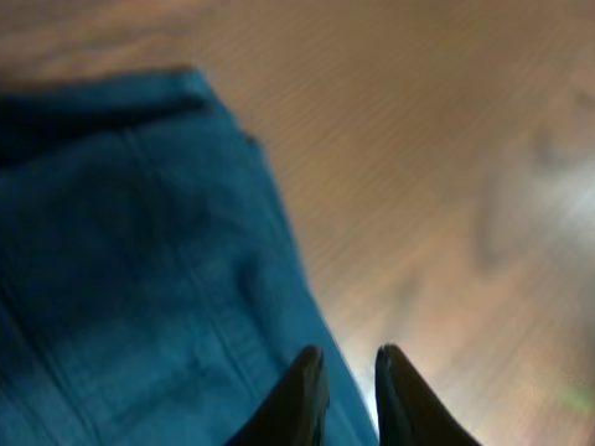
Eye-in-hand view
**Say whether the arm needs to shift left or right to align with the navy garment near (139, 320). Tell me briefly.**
That's left.

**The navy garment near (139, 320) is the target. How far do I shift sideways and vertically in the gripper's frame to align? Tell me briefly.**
Shift 9 centimeters left and 4 centimeters down.

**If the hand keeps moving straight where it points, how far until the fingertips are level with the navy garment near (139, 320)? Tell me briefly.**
7 centimeters forward.

